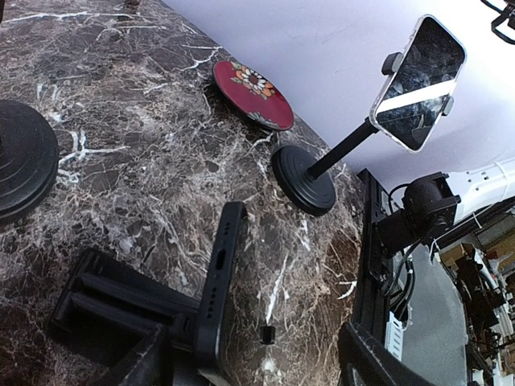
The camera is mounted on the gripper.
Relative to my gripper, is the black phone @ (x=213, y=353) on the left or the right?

left

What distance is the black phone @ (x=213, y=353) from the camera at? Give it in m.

0.067

